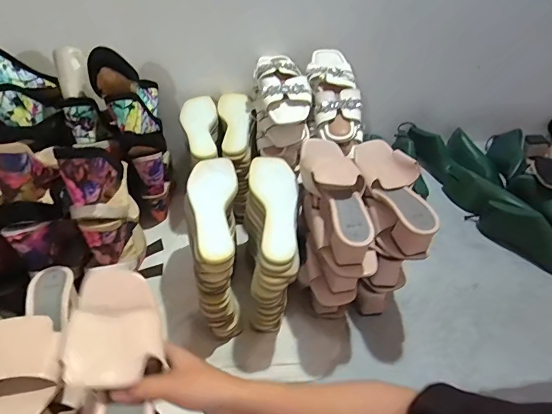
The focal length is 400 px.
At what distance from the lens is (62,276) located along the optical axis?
592 mm

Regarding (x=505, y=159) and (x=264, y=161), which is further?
(x=505, y=159)

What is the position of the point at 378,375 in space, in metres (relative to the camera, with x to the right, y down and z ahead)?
(0.171, 0.280, 0.657)

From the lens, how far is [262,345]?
2.272 feet

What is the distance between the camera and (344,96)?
774mm

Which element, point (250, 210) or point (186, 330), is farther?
point (186, 330)

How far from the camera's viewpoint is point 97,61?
0.690 meters

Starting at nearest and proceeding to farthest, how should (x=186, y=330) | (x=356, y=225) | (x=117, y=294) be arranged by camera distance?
(x=117, y=294), (x=356, y=225), (x=186, y=330)

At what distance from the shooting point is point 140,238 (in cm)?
85.2

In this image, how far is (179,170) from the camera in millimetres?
1017

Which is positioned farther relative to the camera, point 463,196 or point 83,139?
point 463,196

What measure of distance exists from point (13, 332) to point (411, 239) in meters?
0.567

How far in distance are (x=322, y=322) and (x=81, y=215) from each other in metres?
0.437

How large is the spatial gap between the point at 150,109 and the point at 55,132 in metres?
0.197

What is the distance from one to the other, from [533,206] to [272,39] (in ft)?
2.335

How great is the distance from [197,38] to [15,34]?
27.06 inches

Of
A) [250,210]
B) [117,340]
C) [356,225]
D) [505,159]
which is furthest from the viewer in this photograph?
[505,159]

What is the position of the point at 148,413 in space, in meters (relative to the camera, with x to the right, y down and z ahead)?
(-0.119, 0.194, 0.372)

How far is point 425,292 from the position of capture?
75.1cm

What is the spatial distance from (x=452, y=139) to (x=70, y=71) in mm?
864

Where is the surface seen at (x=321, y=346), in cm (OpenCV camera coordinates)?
(7.9, 24.1, 68.3)

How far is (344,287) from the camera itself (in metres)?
0.660

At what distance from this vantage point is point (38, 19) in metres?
1.338
